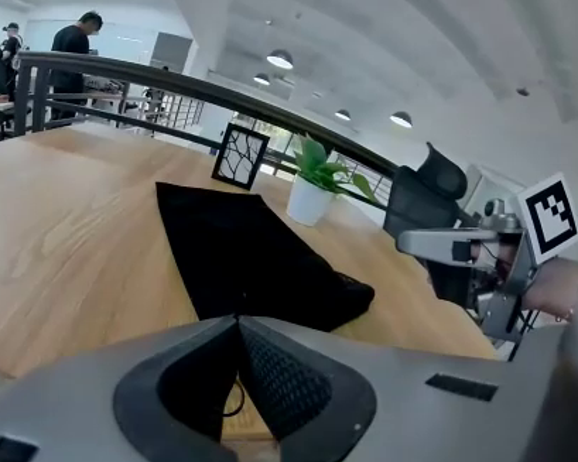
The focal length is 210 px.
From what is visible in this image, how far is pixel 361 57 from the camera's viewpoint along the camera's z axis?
400.8 cm

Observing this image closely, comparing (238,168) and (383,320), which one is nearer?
(383,320)

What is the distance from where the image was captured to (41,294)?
101 millimetres

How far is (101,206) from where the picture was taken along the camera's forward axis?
0.227 m

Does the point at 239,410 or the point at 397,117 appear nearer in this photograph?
the point at 239,410

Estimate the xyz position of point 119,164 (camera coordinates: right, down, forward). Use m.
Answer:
(-0.363, -0.145, 0.357)

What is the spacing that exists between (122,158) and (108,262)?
35.6 cm

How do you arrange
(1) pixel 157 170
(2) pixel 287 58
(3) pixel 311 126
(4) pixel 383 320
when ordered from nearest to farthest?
(4) pixel 383 320 < (1) pixel 157 170 < (3) pixel 311 126 < (2) pixel 287 58

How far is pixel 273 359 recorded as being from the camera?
8.0 centimetres

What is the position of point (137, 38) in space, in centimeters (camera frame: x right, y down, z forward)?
(-295.2, -414.5, 275.3)

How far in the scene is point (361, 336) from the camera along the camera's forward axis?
0.268 meters

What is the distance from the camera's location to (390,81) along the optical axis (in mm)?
4491

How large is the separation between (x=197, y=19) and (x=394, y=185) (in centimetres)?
404.6

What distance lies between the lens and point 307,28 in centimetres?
354.7

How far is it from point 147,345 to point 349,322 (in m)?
0.267

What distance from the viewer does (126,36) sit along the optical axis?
2.586m

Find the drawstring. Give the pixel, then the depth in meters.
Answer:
(233, 397), 0.137 meters

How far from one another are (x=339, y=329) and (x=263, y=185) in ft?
1.624
